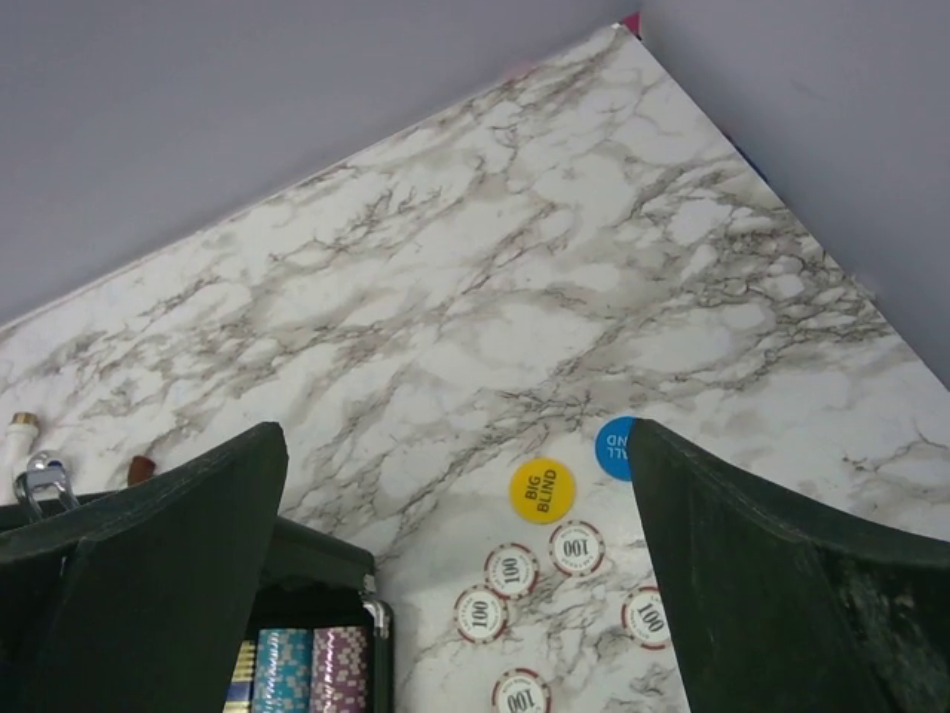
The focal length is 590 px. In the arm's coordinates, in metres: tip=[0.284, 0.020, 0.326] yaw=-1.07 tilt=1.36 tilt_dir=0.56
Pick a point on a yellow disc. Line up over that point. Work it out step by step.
Yellow disc: pixel (542, 489)
Going straight down, the gripper lands at: (586, 579)
Gap right in the image ≈ -0.027 m
Gap up in the image ≈ 0.067 m
Image right, in the arm's axes = (cos(yaw), sin(yaw)) = (cos(-1.07), sin(-1.07)) = (0.480, -0.877)
Image up, in the arm's axes = (-sin(yaw), cos(yaw)) = (0.877, 0.480)
Move = gap right × image right + gap up × image up = -0.027 × (0.480, -0.877) + 0.067 × (0.877, 0.480) = (0.046, 0.056) m
Goal = tip + move = (0.284, 0.020) + (0.046, 0.056) = (0.330, 0.076) m
Distance to move = √(0.046² + 0.056²) = 0.072 m
Lined up to begin with (within 0.02 m)? 0.072 ≥ 0.02, so no
